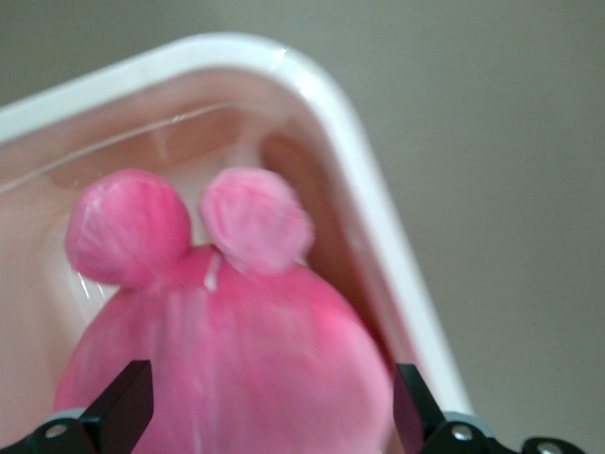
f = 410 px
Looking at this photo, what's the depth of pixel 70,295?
303 mm or so.
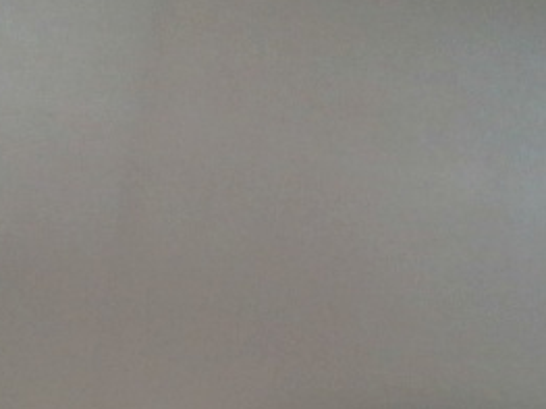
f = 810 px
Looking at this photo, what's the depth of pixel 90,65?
579 mm or so.
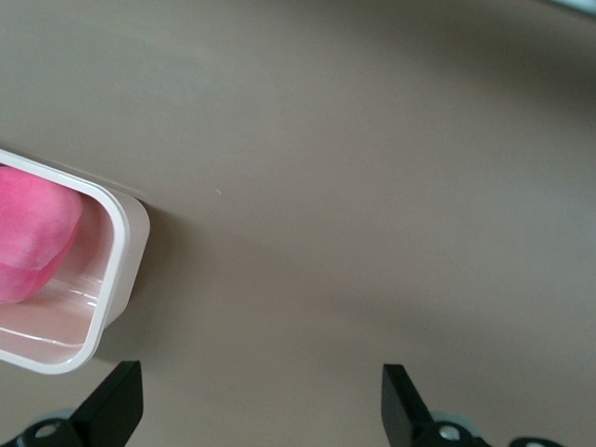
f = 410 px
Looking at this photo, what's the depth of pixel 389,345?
606 mm or so.
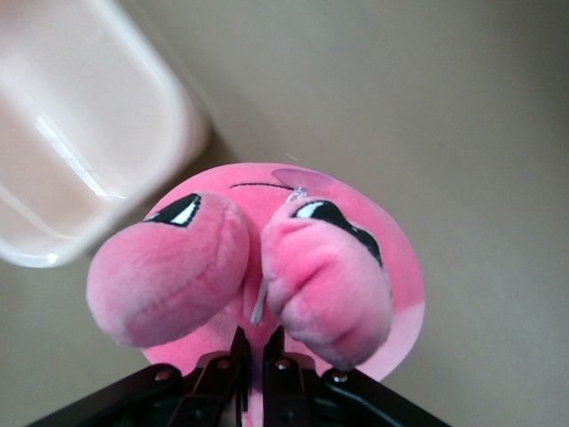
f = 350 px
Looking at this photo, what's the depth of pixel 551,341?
443 mm or so.
